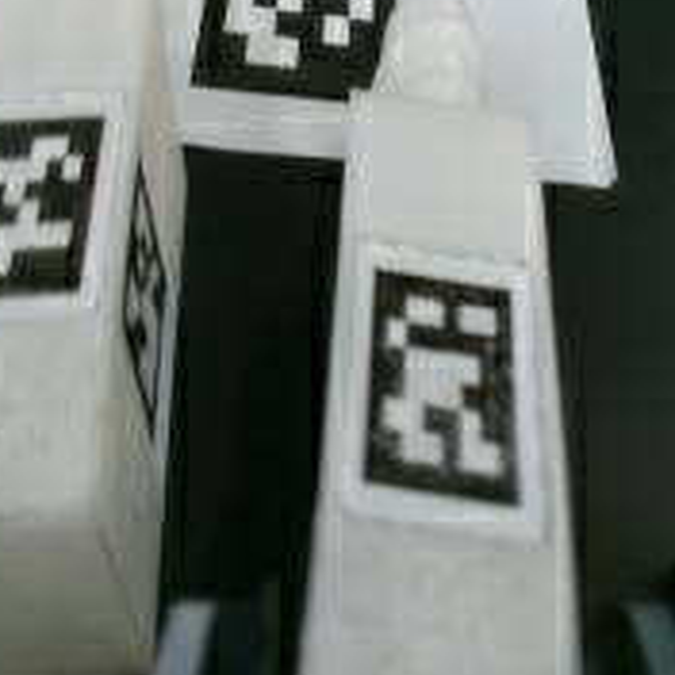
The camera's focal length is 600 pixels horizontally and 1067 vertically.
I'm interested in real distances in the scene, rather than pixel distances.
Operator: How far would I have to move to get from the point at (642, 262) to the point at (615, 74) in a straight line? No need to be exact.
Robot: Around 3 cm
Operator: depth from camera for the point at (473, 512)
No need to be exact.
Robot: Around 6 cm
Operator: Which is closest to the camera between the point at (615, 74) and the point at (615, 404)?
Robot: The point at (615, 404)
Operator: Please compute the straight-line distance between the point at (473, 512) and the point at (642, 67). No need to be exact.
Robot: Around 12 cm
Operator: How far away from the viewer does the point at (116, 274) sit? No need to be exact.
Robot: Around 9 cm
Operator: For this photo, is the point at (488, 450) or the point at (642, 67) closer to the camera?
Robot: The point at (488, 450)
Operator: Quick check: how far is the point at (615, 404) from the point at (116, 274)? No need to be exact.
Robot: Around 9 cm
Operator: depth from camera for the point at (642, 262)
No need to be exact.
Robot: Around 13 cm
